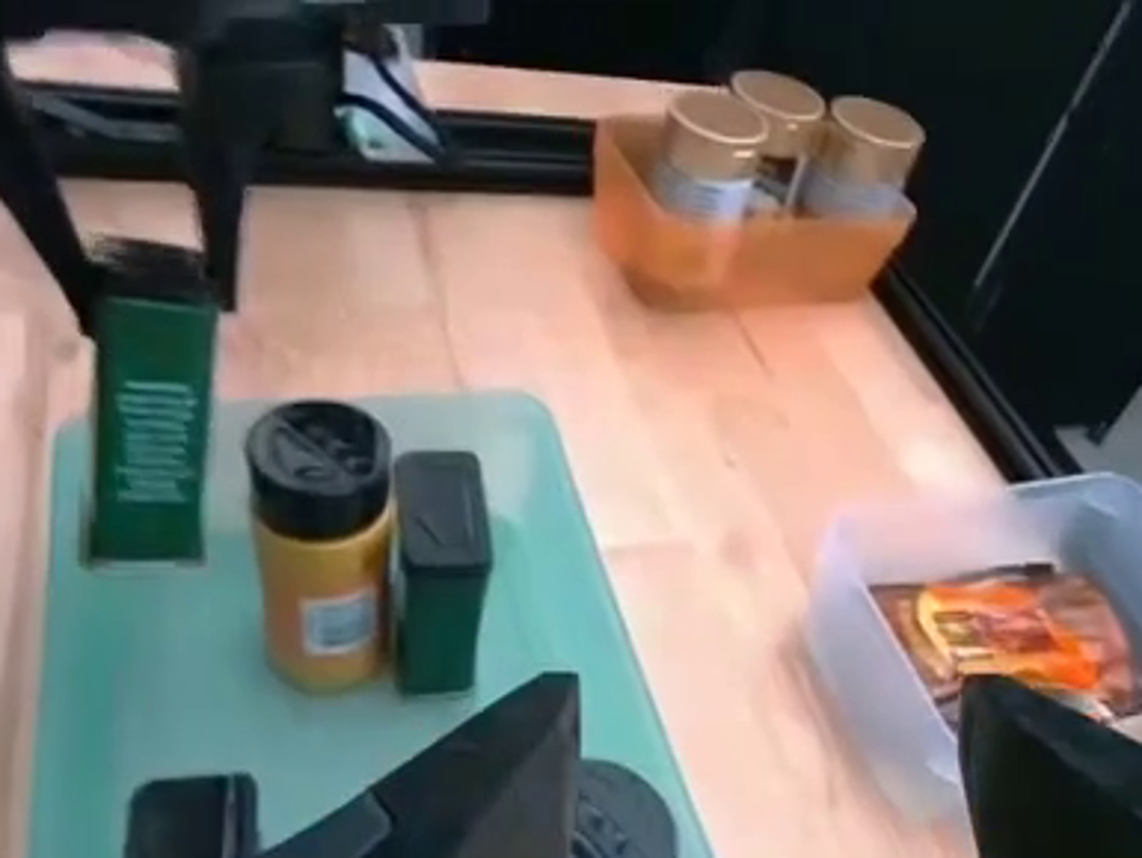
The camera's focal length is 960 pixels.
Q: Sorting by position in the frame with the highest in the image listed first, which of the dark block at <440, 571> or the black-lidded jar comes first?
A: the dark block
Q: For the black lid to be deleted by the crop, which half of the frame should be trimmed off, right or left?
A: left
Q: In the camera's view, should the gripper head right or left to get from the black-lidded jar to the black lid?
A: left
